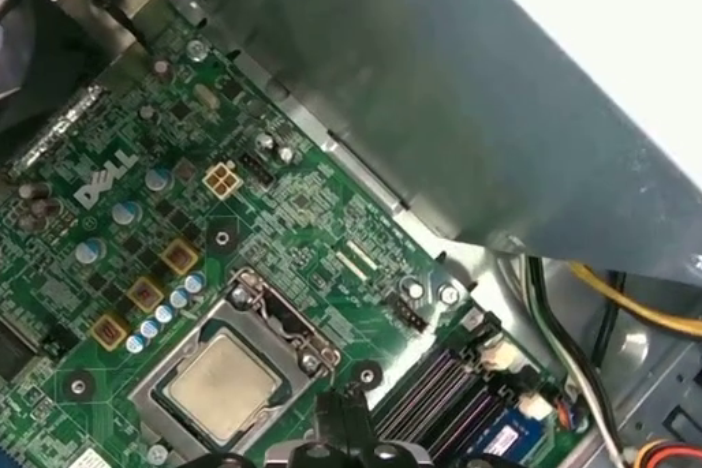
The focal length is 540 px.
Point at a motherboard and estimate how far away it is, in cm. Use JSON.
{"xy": [174, 270], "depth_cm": 19.8}
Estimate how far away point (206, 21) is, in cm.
21.4
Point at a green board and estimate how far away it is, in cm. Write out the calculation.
Location: (310, 229)
Edge pixels: (25, 466), (316, 146)
Apparent size = sqrt((316 - 25)^2 + (466 - 146)^2) = 433 px
True size ≈ 15.9 cm
Distance from the camera = focal length * true size / apparent size = 540 * 15.9 / 433 = 19.8 cm
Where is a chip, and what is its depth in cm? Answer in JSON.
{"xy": [3, 349], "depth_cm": 19.3}
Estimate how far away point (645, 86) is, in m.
0.066
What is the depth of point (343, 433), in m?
0.119
